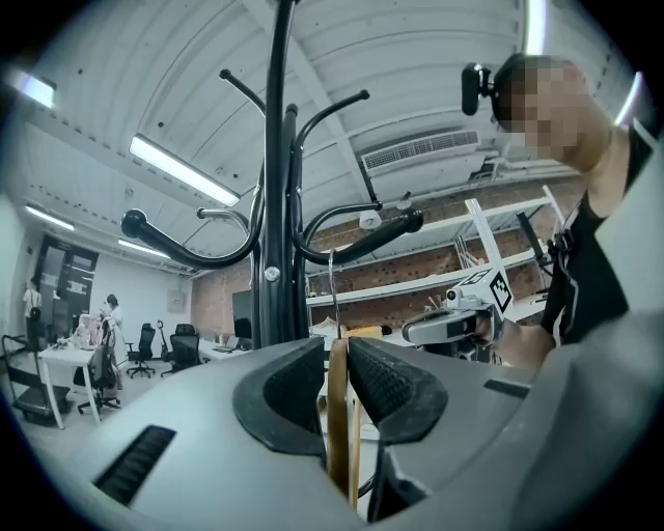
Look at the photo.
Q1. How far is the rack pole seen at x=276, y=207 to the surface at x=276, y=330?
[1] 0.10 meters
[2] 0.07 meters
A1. [1] 0.10 meters

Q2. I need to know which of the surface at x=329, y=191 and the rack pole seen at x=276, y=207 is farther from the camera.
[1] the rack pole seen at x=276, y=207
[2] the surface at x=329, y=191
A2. [2] the surface at x=329, y=191

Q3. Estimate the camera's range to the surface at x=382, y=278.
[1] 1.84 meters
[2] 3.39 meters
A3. [1] 1.84 meters

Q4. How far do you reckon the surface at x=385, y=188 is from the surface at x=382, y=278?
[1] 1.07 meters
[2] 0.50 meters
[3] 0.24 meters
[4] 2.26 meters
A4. [1] 1.07 meters

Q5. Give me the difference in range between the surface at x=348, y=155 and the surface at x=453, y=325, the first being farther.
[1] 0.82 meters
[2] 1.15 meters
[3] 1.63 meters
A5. [2] 1.15 meters

